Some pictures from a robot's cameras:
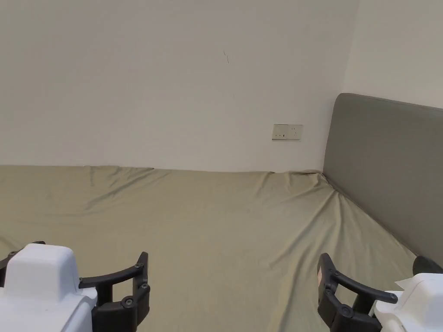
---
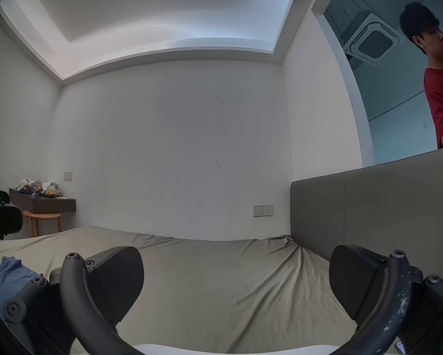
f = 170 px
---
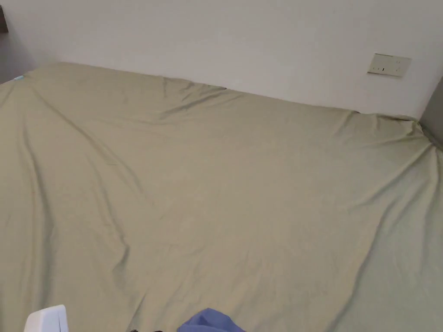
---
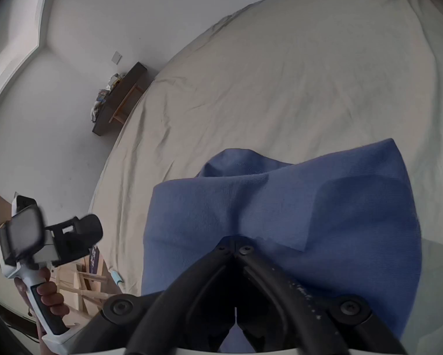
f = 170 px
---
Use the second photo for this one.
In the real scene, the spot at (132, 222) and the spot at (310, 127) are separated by 1.7 m, point to point.
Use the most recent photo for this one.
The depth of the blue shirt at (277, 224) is 0.1 m.
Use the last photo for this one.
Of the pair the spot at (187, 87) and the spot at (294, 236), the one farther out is the spot at (187, 87).
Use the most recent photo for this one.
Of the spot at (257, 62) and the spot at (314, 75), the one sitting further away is the spot at (257, 62).
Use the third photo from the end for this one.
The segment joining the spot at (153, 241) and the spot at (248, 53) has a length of 2.0 m.
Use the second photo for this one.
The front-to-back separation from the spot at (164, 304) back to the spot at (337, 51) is 0.2 m.
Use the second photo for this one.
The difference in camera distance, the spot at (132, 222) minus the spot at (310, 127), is 0.3 m.
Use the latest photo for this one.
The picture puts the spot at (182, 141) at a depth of 0.3 m.
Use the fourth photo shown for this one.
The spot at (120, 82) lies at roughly 1.2 m from the camera.
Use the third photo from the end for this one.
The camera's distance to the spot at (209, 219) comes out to 1.4 m.
